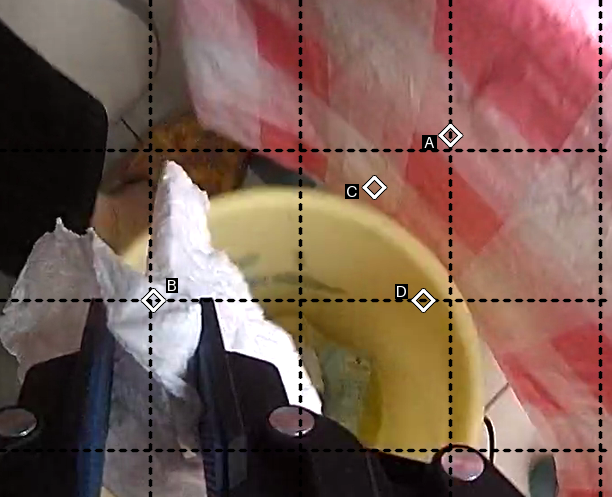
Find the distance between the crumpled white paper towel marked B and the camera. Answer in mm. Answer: 108 mm, roughly.
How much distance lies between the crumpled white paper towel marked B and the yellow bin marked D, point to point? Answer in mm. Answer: It comes to 214 mm.
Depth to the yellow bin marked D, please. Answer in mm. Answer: 299 mm or so.
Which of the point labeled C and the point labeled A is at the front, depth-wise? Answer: The point labeled A, I think.
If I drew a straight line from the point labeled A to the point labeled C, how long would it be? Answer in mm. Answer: About 117 mm apart.
